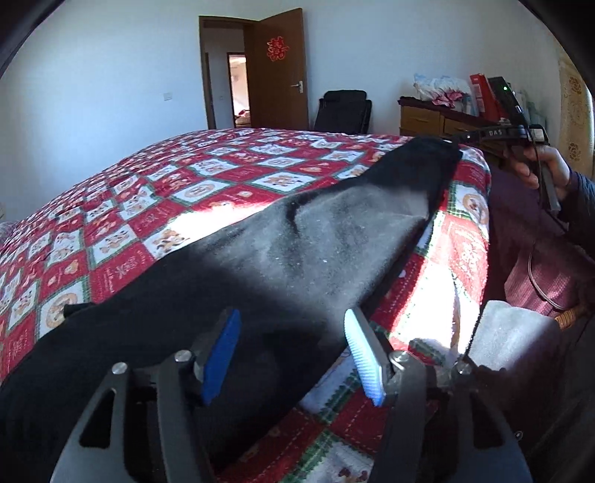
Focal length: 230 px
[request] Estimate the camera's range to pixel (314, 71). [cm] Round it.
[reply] 193 centimetres.
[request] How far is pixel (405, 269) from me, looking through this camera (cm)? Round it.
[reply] 20 centimetres.
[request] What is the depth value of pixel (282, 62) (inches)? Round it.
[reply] 77 inches.
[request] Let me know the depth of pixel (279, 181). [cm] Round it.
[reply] 35 centimetres.
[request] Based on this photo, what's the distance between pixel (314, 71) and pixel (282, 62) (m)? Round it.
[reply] 0.42 metres.
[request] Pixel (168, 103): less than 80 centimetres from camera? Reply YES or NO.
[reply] NO.
